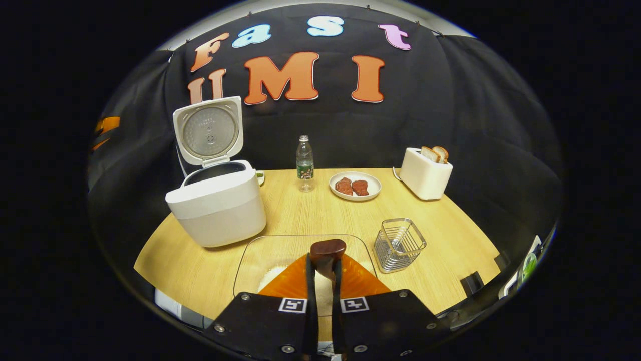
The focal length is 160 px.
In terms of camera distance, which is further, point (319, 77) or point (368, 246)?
point (319, 77)

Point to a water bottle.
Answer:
(304, 163)

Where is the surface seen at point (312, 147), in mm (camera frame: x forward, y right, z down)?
(780, -45, -209)

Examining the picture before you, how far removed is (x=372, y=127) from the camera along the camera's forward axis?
720 mm

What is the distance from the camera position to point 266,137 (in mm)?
741

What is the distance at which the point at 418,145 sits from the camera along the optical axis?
753 mm

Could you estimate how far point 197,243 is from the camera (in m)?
0.325

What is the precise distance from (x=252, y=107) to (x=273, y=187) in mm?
467

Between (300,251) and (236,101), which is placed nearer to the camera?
(300,251)

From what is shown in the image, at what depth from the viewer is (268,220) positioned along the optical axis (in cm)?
44.4

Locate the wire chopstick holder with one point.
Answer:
[399, 243]

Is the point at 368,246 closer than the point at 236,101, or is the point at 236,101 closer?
the point at 368,246

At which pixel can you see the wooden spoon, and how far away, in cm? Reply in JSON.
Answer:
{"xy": [328, 252], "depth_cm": 11.3}

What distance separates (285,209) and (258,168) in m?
0.454

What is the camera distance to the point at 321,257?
113 millimetres

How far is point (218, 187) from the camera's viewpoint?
25.5 cm

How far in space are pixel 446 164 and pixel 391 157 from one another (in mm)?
373

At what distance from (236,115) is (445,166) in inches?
28.51

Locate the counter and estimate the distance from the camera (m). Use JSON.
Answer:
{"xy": [320, 211], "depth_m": 0.486}

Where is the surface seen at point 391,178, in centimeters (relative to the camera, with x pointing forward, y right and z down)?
(69.7, 32.6, -3.3)

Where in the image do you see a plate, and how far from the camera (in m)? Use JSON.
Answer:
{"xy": [355, 197], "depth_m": 0.522}

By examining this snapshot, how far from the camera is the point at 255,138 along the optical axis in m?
0.743

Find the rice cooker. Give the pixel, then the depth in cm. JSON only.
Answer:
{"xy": [217, 203], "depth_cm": 26.3}
